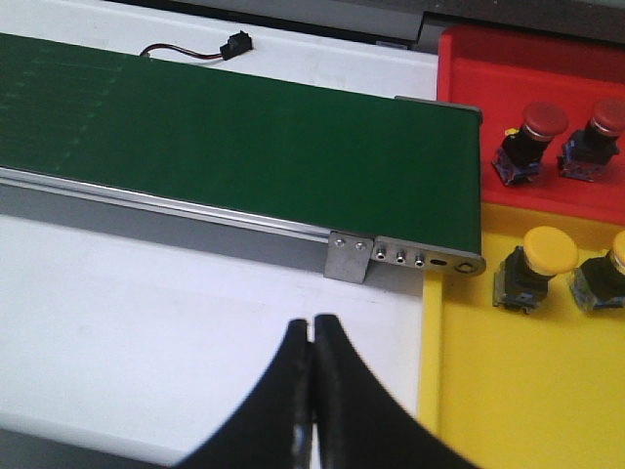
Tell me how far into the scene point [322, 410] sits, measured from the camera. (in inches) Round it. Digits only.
3
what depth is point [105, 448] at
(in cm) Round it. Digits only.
33
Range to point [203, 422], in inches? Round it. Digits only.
13
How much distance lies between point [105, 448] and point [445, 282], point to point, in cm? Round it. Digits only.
28
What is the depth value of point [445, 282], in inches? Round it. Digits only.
16
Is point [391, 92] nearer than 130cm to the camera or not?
Yes.
